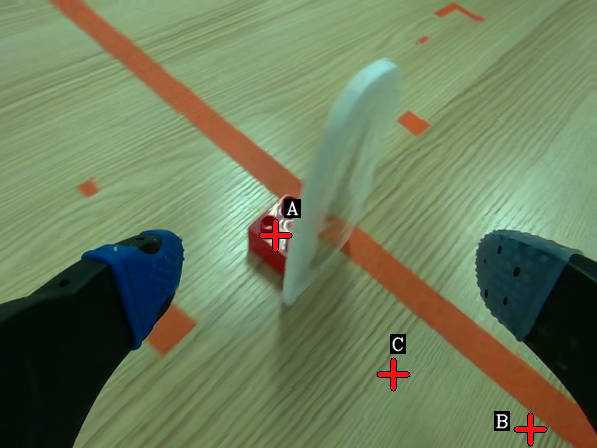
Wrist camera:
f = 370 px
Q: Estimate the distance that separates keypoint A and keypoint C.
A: 85 millimeters
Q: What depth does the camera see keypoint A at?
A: 178 millimeters
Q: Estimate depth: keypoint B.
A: 167 millimeters
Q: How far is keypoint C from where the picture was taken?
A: 170 millimeters
